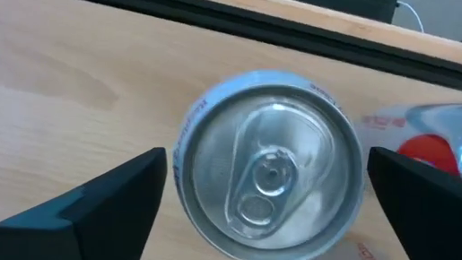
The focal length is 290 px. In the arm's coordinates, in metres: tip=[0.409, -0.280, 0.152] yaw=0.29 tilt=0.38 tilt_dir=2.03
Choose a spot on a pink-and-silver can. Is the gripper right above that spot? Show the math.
Pink-and-silver can: at (271, 173)
Where the gripper would land: (276, 165)
Gap right in the picture ≈ -0.002 m
Gap up in the picture ≈ 0.000 m
Picture right, in the arm's axes = (cos(yaw), sin(yaw)) = (cos(0.29), sin(0.29)) = (0.958, 0.286)
Picture up, in the arm's axes = (-sin(yaw), cos(yaw)) = (-0.286, 0.958)
Move = gap right * picture right + gap up * picture up = -0.002 * (0.958, 0.286) + 0.000 * (-0.286, 0.958) = (-0.002, -0.001) m
Goal = tip + move = (0.409, -0.280) + (-0.002, -0.001) = (0.407, -0.281) m
Length of the move = sqrt((-0.002)^2 + (-0.001)^2) = 0.002 m
Lined up (within 0.02 m)? 0.002 < 0.02, so yes
